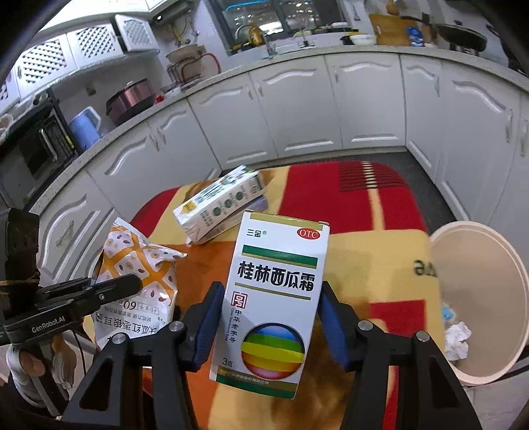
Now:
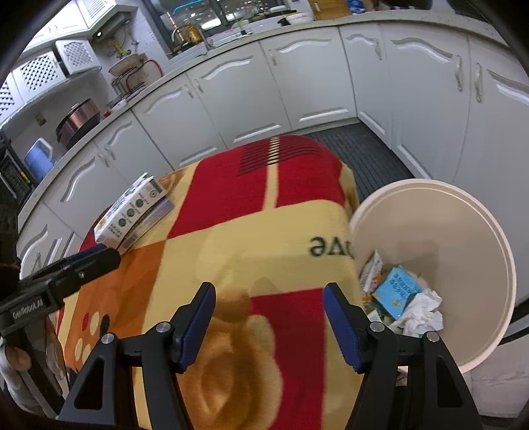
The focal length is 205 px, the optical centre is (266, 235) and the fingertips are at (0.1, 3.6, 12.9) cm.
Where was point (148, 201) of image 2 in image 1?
[248, 196]
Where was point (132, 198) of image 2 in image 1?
[232, 189]
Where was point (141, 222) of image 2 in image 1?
[233, 215]
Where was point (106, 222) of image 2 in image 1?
[197, 207]
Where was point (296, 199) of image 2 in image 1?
[401, 226]
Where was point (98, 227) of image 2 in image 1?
[181, 210]
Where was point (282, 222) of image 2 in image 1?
[392, 243]
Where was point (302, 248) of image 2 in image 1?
[408, 267]
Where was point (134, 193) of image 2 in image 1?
[236, 184]
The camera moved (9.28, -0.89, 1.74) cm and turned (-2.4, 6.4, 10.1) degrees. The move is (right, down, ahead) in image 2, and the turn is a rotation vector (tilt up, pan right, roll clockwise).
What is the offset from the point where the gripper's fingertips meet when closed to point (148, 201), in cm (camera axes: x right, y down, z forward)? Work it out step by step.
In image 1: (248, 196)
Lens distortion: too large to triangulate
Depth ≈ 23.3 cm
Right of the camera ≈ -15.3 cm
Down from the camera ≈ -4.4 cm
Offset = (right, down, depth) − fingertips = (-15.3, -4.4, 23.3) − (0.1, 3.6, 12.9) = (-15.4, -8.0, 10.4) cm
Between the fingers? no
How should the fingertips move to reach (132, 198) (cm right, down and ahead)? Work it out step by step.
In image 1: (232, 189)
Lens distortion: too large to triangulate
Depth ≈ 21.4 cm
Right of the camera ≈ -16.9 cm
Down from the camera ≈ -4.6 cm
Offset = (right, down, depth) − fingertips = (-16.9, -4.6, 21.4) − (0.1, 3.6, 12.9) = (-17.0, -8.2, 8.5) cm
Between the fingers? no
